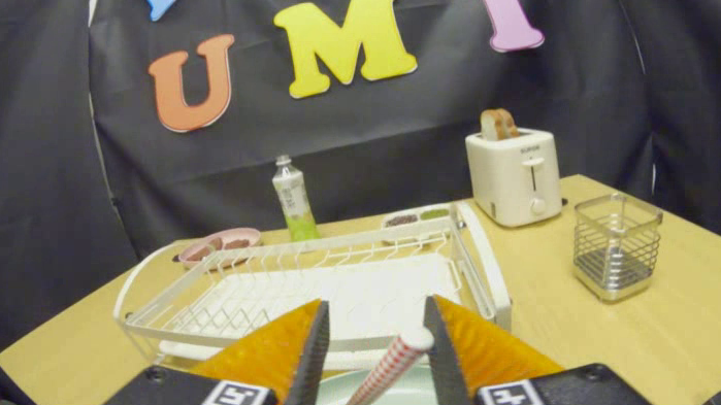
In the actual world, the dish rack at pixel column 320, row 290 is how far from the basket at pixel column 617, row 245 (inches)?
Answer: 14.7
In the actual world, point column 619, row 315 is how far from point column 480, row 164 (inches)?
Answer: 17.8
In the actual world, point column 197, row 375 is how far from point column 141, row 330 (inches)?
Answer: 11.9
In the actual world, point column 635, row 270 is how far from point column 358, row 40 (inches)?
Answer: 32.8
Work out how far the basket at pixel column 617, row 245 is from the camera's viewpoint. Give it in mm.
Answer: 258
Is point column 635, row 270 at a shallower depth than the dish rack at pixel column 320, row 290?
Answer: Yes
